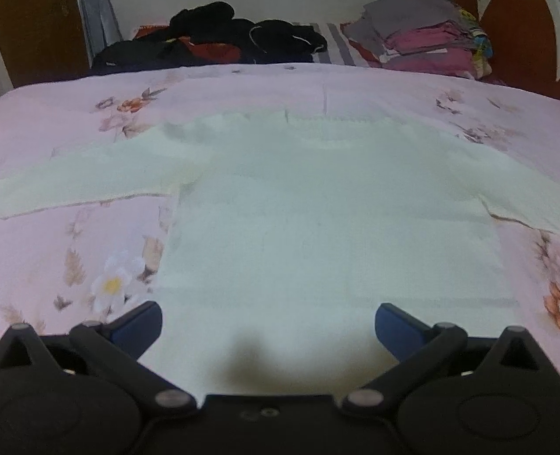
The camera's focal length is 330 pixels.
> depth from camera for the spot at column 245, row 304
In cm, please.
Close to 28.3 centimetres.
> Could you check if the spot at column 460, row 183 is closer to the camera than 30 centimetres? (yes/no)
No.
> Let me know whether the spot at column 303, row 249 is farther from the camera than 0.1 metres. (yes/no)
Yes.
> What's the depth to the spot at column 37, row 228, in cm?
Somewhere near 33.7 centimetres.
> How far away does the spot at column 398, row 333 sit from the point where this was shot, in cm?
11.8 centimetres from the camera.
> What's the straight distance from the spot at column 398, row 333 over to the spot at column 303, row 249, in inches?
Approximately 8.0 inches.
